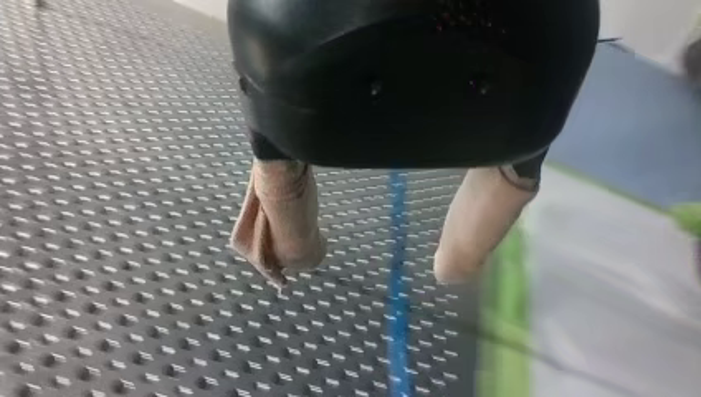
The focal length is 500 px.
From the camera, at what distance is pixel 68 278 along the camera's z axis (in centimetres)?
31.9

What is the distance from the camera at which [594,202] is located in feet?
2.130

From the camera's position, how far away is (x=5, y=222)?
0.335 metres

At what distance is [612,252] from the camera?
1.877 ft

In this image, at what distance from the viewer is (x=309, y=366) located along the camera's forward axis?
32.4 cm

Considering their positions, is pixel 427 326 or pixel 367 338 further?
pixel 427 326

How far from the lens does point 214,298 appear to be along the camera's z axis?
0.345 metres

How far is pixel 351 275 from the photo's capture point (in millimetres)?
399

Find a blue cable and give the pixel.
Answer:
[397, 330]

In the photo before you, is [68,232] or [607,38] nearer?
[68,232]

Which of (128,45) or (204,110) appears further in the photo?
(128,45)

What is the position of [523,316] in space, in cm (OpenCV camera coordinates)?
(14.6, 9.0, 43.9)

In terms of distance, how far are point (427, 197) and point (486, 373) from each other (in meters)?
0.204

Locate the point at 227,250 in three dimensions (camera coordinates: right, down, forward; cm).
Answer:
(-9.7, 2.8, 37.9)

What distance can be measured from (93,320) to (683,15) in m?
1.390

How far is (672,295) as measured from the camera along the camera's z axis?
1.784 ft

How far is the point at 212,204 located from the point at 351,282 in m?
0.131

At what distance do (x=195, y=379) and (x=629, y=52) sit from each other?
134.0 cm
